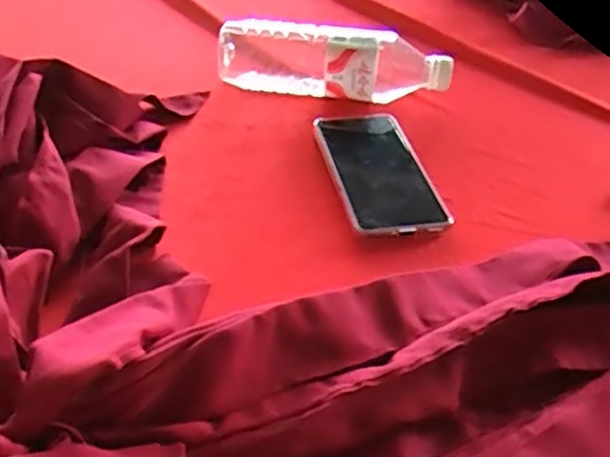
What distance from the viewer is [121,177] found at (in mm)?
468

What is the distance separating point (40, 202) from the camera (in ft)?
1.373

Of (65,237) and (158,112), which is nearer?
(65,237)

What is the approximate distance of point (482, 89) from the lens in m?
0.649

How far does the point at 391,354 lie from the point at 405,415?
0.035m

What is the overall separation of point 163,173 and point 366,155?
16.9 cm

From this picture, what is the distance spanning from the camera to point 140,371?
0.293 m

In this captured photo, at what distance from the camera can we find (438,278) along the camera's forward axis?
41.3 centimetres

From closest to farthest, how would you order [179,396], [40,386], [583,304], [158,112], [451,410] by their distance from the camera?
1. [40,386]
2. [179,396]
3. [451,410]
4. [583,304]
5. [158,112]

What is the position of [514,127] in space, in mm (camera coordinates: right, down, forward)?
(199, -96, 620)

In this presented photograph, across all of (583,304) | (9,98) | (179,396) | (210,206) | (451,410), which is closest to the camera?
(179,396)

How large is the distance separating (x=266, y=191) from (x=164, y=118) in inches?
5.60

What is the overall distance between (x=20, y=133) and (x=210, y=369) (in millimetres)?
242

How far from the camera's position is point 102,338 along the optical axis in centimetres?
30.6

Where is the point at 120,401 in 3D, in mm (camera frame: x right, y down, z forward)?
(-82, 77, 290)

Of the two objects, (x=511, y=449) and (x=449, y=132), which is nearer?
(x=511, y=449)

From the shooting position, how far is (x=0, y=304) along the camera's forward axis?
0.974ft

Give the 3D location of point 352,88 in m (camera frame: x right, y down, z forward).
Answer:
(0.046, -0.134, 0.627)

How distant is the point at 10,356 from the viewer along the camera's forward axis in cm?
28.3

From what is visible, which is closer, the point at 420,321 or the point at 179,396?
the point at 179,396

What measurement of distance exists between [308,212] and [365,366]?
18.2 cm

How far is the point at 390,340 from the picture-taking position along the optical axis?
14.43 inches

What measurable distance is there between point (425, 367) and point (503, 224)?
0.192 metres
